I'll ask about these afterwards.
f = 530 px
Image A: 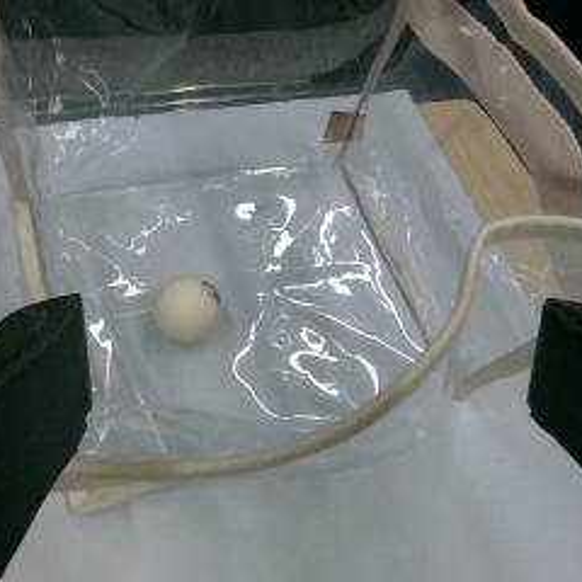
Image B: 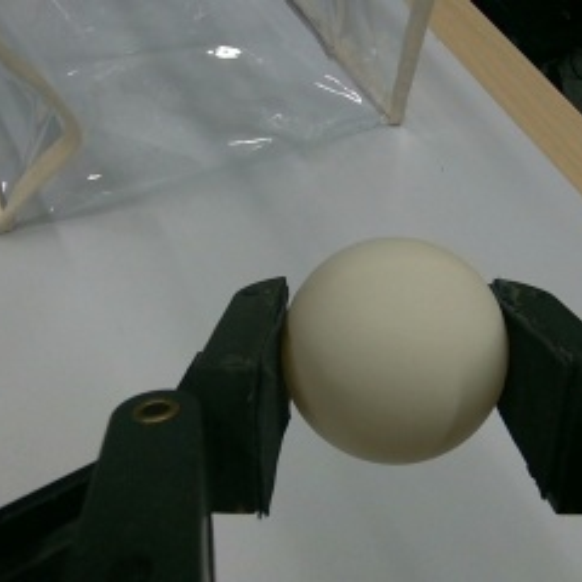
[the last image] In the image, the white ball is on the right.
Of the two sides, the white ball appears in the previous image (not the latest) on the left.
